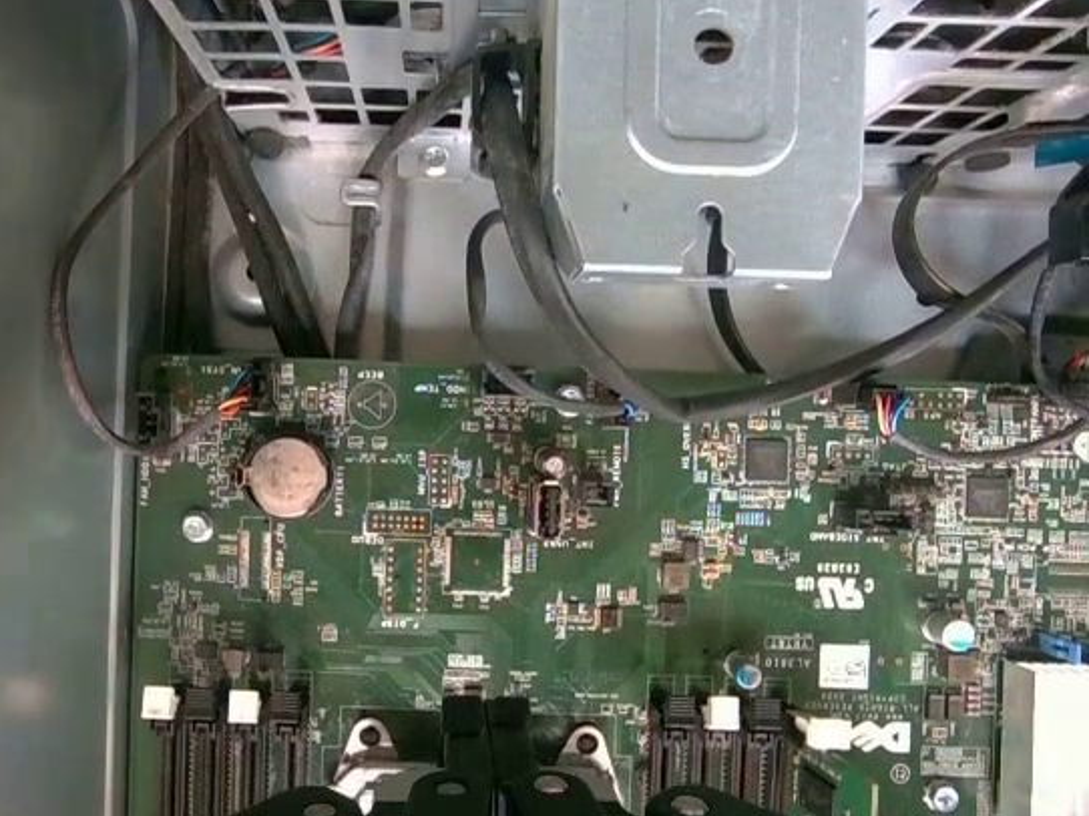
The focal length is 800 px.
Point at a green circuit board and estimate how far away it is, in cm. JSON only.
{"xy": [782, 543], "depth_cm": 20.5}
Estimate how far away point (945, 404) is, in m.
0.205
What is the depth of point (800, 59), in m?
0.123
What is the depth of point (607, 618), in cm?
20.4
